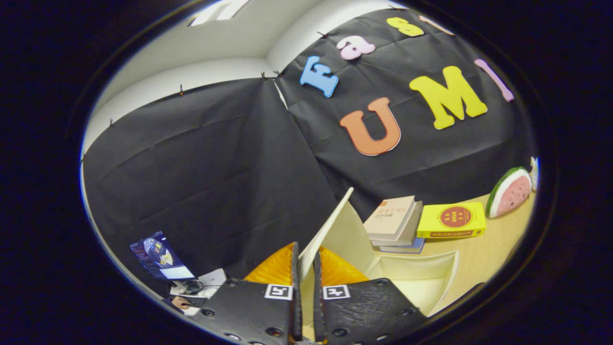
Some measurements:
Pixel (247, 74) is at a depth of 1.053 m.
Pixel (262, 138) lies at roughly 0.943 m from the camera.
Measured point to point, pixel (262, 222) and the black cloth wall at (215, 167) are 0.446 m apart.
